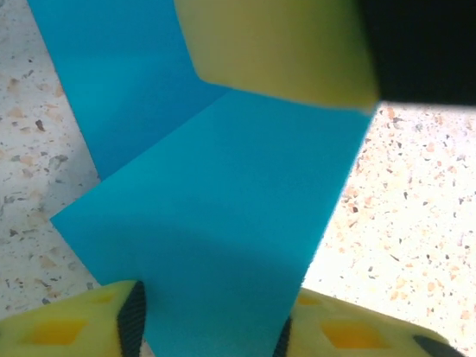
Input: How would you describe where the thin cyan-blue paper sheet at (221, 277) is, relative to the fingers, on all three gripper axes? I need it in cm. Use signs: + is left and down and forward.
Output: [-0.4, -1.5, -0.8]
